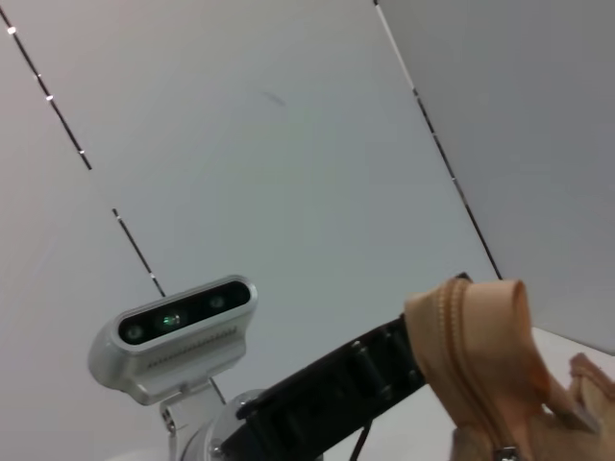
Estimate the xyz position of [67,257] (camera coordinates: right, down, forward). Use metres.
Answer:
(-0.290, 0.030, 0.690)

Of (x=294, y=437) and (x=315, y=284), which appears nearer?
(x=294, y=437)

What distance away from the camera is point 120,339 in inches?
13.81

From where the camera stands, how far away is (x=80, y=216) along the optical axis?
2.269 feet

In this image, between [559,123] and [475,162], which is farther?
[475,162]

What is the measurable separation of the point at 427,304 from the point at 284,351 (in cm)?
57.5

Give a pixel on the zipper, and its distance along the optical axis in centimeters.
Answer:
(461, 356), 19.9 centimeters

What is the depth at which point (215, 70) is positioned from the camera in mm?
727

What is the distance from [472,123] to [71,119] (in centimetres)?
48.8

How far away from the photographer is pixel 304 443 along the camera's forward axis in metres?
0.23

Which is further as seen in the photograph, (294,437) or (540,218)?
(540,218)

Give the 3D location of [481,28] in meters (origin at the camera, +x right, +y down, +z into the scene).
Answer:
(0.186, -0.226, 0.651)

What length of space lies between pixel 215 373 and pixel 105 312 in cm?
35.8

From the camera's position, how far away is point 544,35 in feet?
1.86

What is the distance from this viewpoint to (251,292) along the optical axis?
0.41 meters

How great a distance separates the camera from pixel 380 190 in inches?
31.16

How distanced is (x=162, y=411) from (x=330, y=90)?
510 mm

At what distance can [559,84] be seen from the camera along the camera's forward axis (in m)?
0.57
